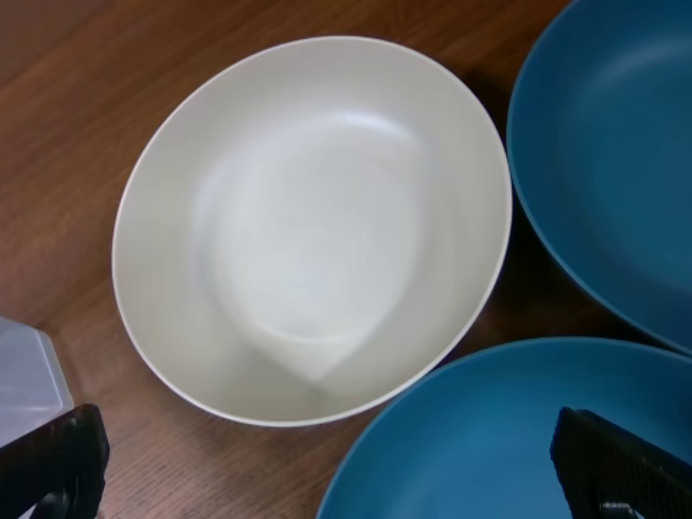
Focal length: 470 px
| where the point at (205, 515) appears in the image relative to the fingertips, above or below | Below |
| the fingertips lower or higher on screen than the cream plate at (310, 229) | Lower |
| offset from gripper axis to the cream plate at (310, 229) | Left 1.9 centimetres; down 2.8 centimetres |
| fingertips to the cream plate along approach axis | 18.4 centimetres |
